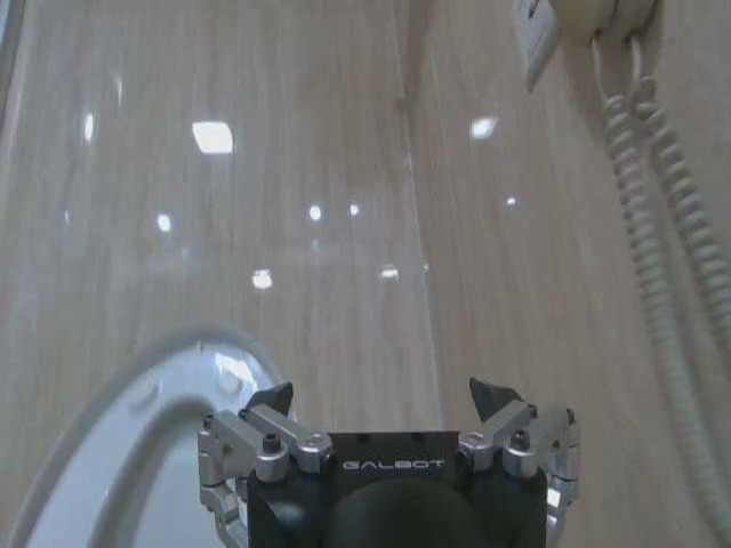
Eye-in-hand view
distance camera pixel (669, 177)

10.2in from the camera.

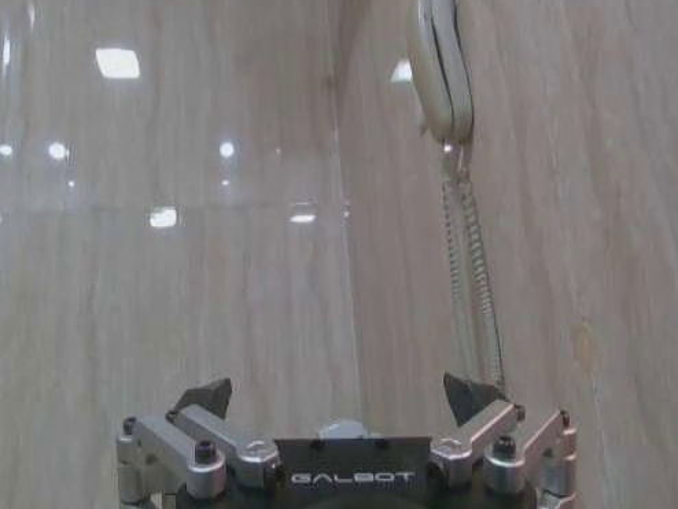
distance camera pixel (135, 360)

43.6in from the camera.

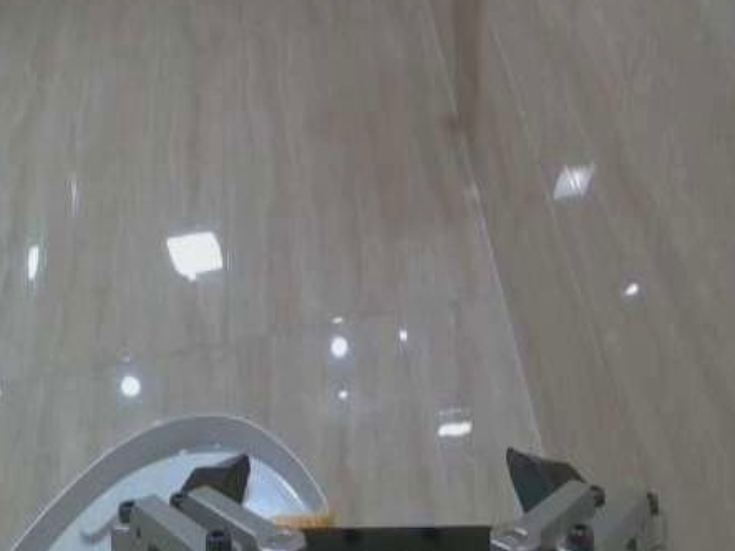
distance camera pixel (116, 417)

33.8in from the camera.

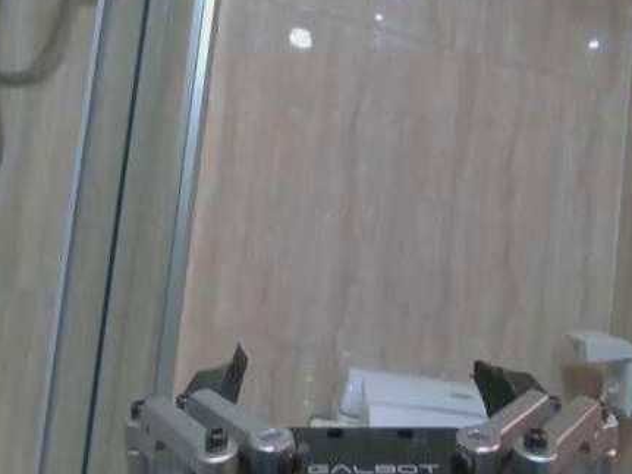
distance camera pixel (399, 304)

43.7in from the camera.

